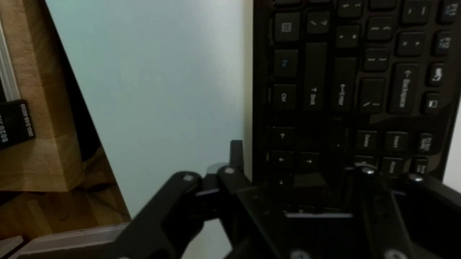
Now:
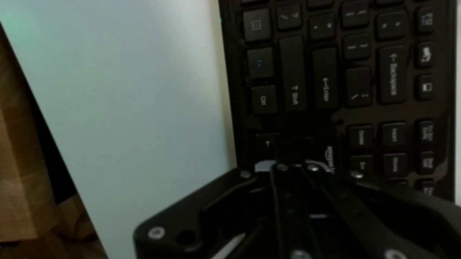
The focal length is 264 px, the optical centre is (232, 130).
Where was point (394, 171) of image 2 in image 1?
[391, 172]
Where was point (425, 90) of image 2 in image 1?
[430, 106]
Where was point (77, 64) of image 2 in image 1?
[113, 42]
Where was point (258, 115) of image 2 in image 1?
[277, 110]
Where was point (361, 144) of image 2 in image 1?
[365, 146]
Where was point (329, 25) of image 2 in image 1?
[354, 36]
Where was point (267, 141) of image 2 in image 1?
[282, 134]
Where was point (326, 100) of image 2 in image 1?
[340, 104]
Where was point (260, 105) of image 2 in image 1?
[280, 101]
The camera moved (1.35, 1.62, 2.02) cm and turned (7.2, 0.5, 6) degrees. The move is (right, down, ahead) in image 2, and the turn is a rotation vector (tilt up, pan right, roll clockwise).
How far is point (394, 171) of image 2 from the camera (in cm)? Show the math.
Same point in image 1: (391, 172)
Lens distortion: small
Corrected for the turn = (391, 172) rotated by (-7.2, -0.5, -6) degrees = (397, 189)
Shift in y = 189 − 171 = 18 px
Pixels from centre = 189 − 130 = 59 px
Depth = (focal length × move down − pixels from centre × move ahead) ÷ shift = (264 × 1.62 − 59 × 2.02) ÷ 18 = (427.68 − 119.18) ÷ 18 = 308.5 ÷ 18 = 17.1 cm
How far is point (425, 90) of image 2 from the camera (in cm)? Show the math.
Same point in image 1: (430, 106)
Lens distortion: small
Corrected for the turn = (430, 106) rotated by (-7.2, -0.5, -6) degrees = (423, 119)
Shift in y = 119 − 90 = 29 px
Pixels from centre = 119 − 130 = -11 px
Depth = (focal length × move down − pixels from centre × move ahead) ÷ shift = (264 × 1.62 − (-11) × 2.02) ÷ 29 = (427.68 − (-22.22)) ÷ 29 = 449.9 ÷ 29 = 15.5 cm
